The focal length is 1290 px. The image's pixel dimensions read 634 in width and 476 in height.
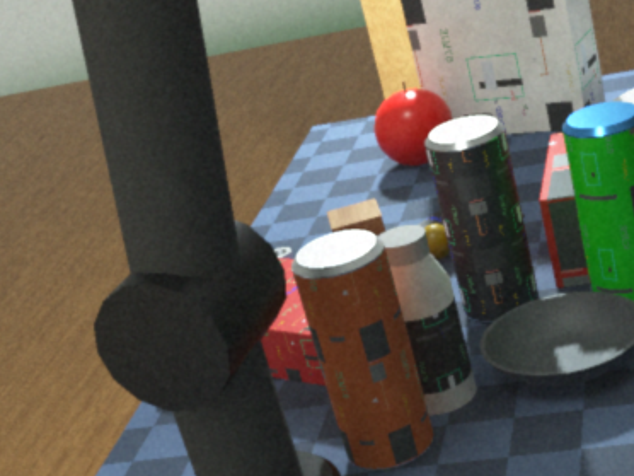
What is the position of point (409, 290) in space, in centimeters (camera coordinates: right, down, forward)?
(5.5, 3.1, 75.9)

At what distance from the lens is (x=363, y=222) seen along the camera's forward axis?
100.4 cm

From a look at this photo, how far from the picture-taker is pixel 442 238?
984 millimetres

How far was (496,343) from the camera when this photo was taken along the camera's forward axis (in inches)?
32.09

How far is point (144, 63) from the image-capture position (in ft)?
1.87

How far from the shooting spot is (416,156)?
118.1 cm

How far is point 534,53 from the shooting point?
1.17m

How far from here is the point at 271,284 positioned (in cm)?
65.3

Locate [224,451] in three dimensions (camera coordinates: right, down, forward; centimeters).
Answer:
(-4.7, 10.7, 65.0)

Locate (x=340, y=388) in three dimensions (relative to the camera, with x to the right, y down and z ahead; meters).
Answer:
(0.013, 0.084, 0.725)

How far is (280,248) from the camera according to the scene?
1.08 meters

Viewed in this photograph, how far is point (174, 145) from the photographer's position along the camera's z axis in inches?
23.12
